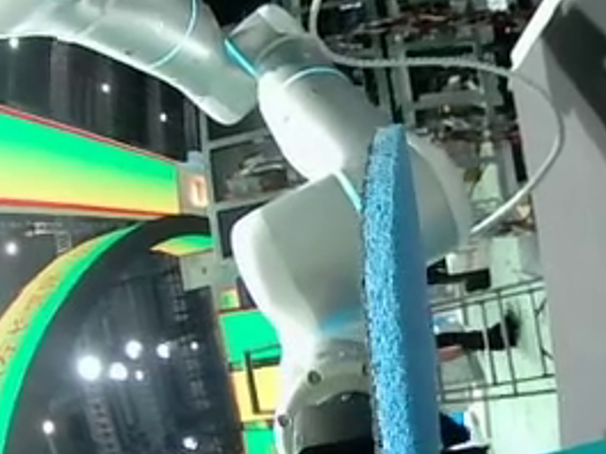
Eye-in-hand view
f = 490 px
Q1. Find out if the surface at (x=409, y=390) is farther than 0.17 m from the camera
A1. No.

Q2. Relative to the camera, is the surface at (x=104, y=267) farther off than the insole seen at (x=398, y=319)?
A2. Yes.

Q3. Which lies at a shorter distance from the camera: the surface at (x=127, y=351) or the surface at (x=221, y=143)?
A3. surface at (x=221, y=143)

Q4. Between the insole seen at (x=398, y=319) and the surface at (x=386, y=53), how far is it? (Unit: m) Number only.
A4. 2.36

Q5. Need depth of the surface at (x=67, y=88) from the camera. (Unit: m) Number only.
A5. 5.51

